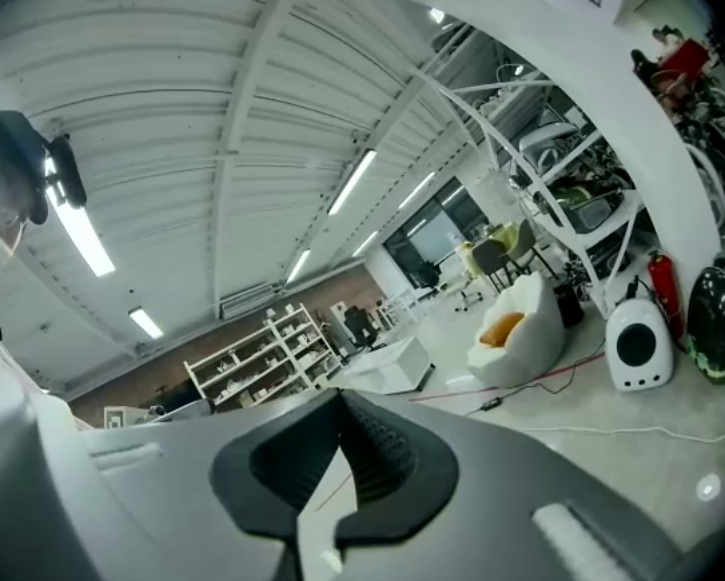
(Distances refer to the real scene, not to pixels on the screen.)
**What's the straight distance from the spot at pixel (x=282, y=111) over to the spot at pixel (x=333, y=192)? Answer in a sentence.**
The 3D distance between the spot at pixel (x=282, y=111) and the spot at pixel (x=333, y=192) comes to 179 cm.

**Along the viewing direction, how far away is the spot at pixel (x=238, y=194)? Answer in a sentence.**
From where the picture was taken, the spot at pixel (x=238, y=194) is about 196 cm away.

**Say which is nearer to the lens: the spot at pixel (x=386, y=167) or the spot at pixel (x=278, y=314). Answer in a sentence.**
Of the two, the spot at pixel (x=386, y=167) and the spot at pixel (x=278, y=314), the one nearest the camera is the spot at pixel (x=386, y=167).

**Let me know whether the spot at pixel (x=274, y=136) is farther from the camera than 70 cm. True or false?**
true

